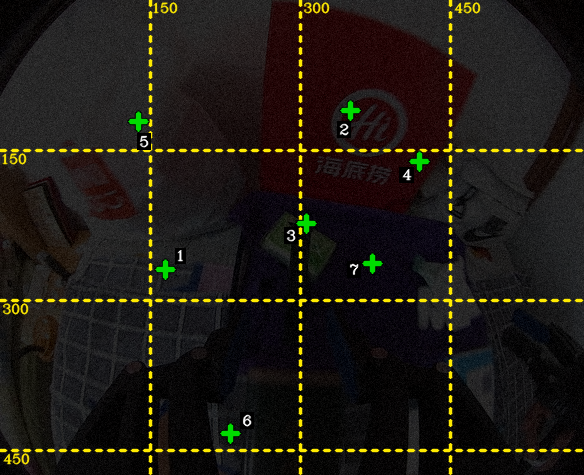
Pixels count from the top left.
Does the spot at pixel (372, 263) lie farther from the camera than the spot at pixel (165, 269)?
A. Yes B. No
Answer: A.
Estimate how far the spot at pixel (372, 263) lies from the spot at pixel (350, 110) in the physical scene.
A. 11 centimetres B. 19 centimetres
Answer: B.
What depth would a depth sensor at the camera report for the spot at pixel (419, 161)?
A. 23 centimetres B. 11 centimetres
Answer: A.
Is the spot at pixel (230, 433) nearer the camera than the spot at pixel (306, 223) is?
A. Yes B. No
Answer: A.
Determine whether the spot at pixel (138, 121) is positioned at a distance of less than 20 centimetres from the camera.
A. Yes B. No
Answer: A.
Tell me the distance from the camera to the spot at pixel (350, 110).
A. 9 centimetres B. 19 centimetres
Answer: B.
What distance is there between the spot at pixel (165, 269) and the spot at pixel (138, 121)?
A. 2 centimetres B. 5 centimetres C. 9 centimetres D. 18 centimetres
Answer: D.
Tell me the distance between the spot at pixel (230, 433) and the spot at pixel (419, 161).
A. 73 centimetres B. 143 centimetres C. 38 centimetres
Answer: C.
